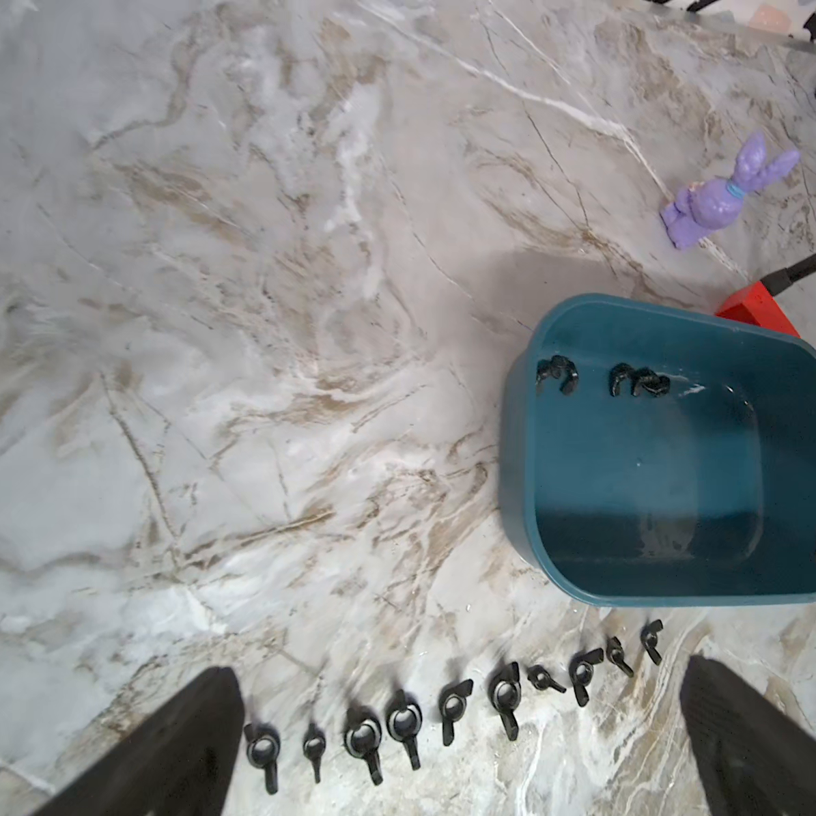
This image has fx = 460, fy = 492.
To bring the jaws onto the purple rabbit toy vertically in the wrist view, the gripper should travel 0.069 m up.
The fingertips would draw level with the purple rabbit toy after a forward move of 0.303 m.
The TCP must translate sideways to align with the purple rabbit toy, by 0.177 m to the right.
